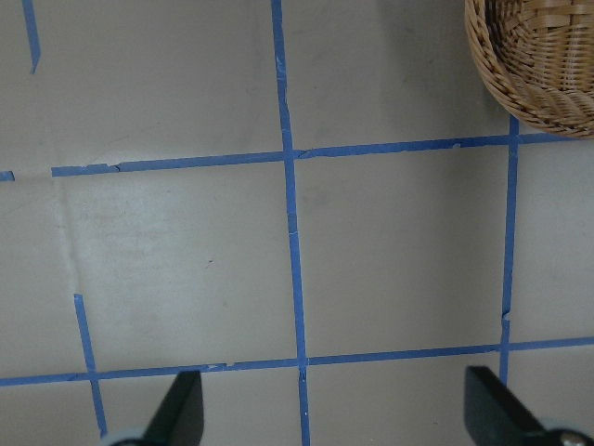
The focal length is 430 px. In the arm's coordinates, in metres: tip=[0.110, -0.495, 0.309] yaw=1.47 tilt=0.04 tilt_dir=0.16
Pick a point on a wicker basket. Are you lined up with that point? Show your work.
Wicker basket: at (531, 45)
Going straight down, the gripper lands at: (307, 233)
Offset right in the picture ~ 0.220 m
Offset up in the picture ~ 0.185 m
Picture right, in the arm's axes = (cos(yaw), sin(yaw)) = (cos(1.47), sin(1.47)) = (0.101, 0.995)
Picture up, in the arm's axes = (-sin(yaw), cos(yaw)) = (-0.995, 0.101)
Move = offset right * picture right + offset up * picture up = 0.220 * (0.101, 0.995) + 0.185 * (-0.995, 0.101) = (-0.162, 0.238) m
Goal = tip + move = (0.110, -0.495) + (-0.162, 0.238) = (-0.052, -0.257) m
Length of the move = sqrt((-0.162)**2 + 0.238**2) = 0.288 m
Lined up (within 0.02 m)? 0.288 >= 0.02, so no
